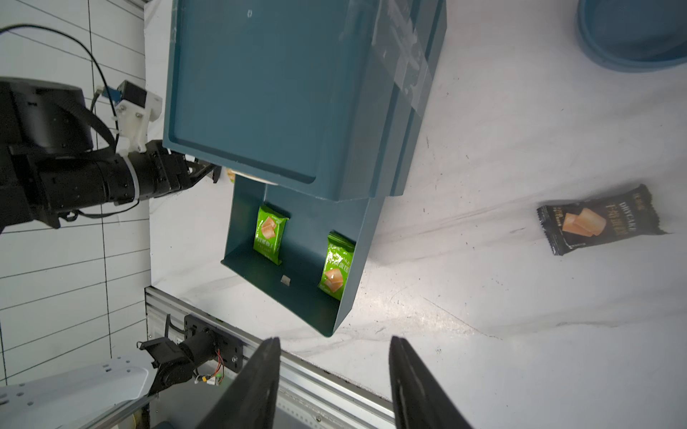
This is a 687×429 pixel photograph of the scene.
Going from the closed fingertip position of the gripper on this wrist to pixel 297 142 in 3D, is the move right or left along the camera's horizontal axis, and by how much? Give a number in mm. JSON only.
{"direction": "left", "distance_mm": 25}

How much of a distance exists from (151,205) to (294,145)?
699 mm

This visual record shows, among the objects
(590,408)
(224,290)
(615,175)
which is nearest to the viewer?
(615,175)

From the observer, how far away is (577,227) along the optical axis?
0.815 ft

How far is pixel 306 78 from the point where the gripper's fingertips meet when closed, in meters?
0.141

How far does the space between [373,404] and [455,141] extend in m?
0.393

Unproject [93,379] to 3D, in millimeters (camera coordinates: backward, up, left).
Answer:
(-352, -226, 354)

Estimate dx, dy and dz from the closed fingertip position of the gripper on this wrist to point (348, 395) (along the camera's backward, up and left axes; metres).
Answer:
(-0.313, -0.236, -0.022)

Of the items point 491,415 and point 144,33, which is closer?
point 491,415

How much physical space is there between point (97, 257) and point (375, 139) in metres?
0.767

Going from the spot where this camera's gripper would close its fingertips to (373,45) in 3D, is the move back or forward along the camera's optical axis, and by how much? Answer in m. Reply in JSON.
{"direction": "forward", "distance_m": 0.041}

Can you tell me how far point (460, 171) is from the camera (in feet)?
1.010

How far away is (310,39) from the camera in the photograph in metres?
0.146

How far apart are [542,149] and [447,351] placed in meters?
0.263

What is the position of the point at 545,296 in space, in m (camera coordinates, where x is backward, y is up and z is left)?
(-0.277, -0.089, -0.242)

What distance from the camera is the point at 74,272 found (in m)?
0.566

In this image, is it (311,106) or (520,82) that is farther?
(520,82)

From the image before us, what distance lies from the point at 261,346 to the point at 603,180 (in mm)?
352

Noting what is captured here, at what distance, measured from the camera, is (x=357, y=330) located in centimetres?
39.2

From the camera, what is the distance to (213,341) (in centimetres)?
54.3

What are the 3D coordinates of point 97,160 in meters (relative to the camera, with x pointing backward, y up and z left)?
(-0.270, 0.057, 0.268)

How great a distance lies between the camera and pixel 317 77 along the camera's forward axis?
145mm

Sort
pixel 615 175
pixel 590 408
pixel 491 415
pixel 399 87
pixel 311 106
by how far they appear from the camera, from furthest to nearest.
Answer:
pixel 491 415 → pixel 590 408 → pixel 615 175 → pixel 399 87 → pixel 311 106

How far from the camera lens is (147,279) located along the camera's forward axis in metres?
0.699

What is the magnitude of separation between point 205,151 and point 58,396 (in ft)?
1.298

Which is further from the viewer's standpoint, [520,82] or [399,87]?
[520,82]

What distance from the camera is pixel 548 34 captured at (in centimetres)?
26.0
